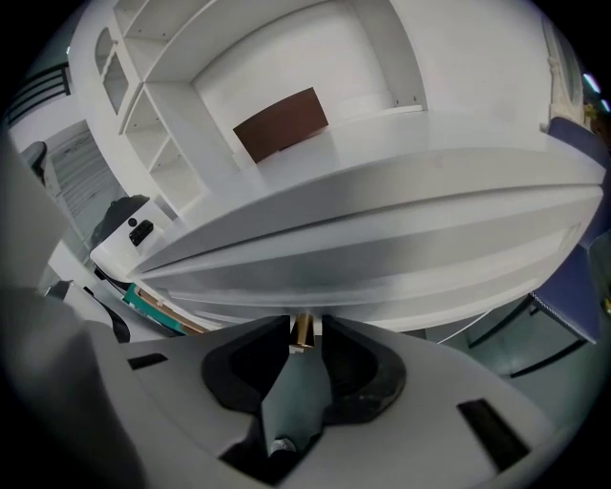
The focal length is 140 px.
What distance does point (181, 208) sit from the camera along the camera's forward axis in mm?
533

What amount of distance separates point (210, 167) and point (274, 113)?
35.3 cm

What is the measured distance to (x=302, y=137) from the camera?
0.930 ft

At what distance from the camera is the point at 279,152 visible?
11.53 inches

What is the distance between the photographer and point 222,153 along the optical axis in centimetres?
49.2

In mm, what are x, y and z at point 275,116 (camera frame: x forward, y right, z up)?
(240, -66, 274)

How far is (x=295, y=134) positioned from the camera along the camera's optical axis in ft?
0.91

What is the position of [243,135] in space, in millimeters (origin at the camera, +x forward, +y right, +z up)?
(253, -136, 240)

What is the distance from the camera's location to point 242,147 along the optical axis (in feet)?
1.73

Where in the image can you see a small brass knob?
(303,330)

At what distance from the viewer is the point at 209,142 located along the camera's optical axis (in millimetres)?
428

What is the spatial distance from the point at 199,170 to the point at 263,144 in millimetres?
299

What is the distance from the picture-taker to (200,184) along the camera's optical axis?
0.64 meters
